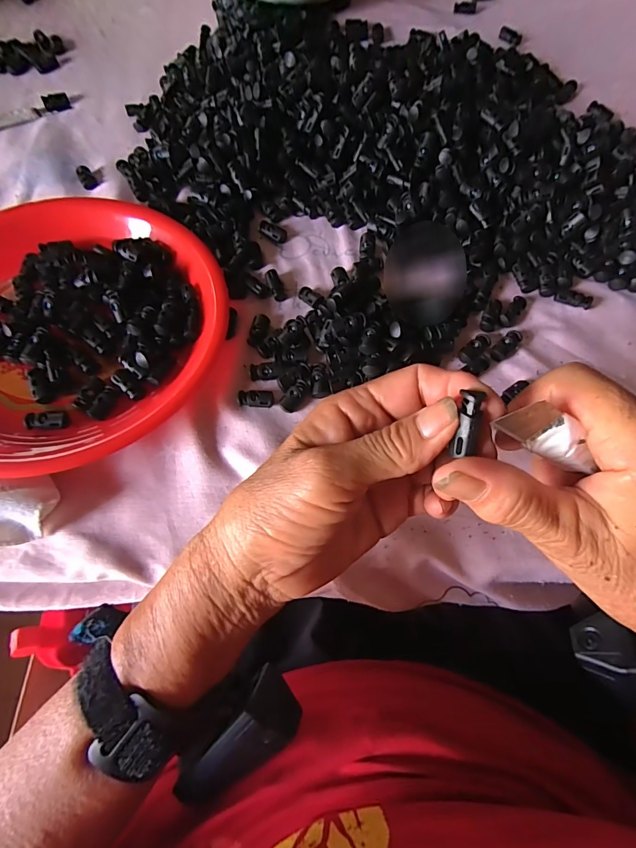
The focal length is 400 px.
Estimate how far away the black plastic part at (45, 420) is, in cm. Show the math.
Edge pixels: (24, 422), (70, 419)
Actual span ~ 3.4 cm
Span in pixels = sqrt((70 - 24)**2 + (422 - 419)**2) = 46 px
Distance = focal length * actual span / span in pixels = 400 * 3.4 / 46 = 29.6 cm
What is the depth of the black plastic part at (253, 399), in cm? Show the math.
Edge pixels: (237, 398), (274, 399)
Actual span ~ 2.9 cm
Span in pixels = sqrt((274 - 237)**2 + (399 - 398)**2) = 37 px
Distance = focal length * actual span / span in pixels = 400 * 2.9 / 37 = 31.4 cm
